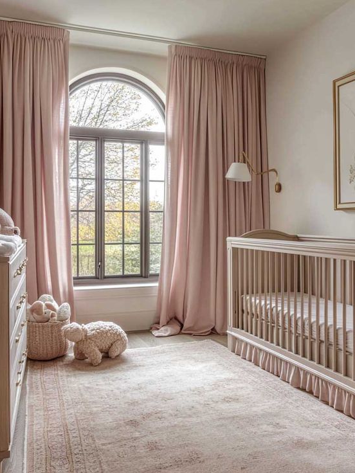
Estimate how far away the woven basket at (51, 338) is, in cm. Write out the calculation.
Edge pixels: (26, 343), (69, 343)
Actual size: about 29.2 cm
Apparent size = 69 - 26 = 43 px
Focal length: about 440 px
Depth = focal length * actual size / apparent size = 440 * 29.2 / 43 = 298.8 cm
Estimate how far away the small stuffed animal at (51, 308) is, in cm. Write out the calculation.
Edge pixels: (27, 308), (70, 308)
Actual size: about 29.9 cm
Apparent size = 70 - 27 = 43 px
Depth = focal length * actual size / apparent size = 440 * 29.9 / 43 = 306.0 cm
